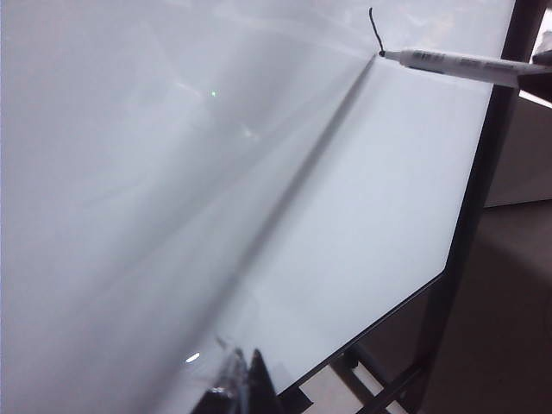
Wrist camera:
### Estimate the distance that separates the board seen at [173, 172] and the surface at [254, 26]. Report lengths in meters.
approx. 0.106 m

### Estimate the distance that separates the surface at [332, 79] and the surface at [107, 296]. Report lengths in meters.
approx. 0.230 m

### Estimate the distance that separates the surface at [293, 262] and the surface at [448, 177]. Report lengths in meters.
approx. 0.248 m

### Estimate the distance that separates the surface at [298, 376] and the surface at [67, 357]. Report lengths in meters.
approx. 0.330 m

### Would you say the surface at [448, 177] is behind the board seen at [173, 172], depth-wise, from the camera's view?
yes

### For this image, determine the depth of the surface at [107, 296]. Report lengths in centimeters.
approx. 27.9 cm

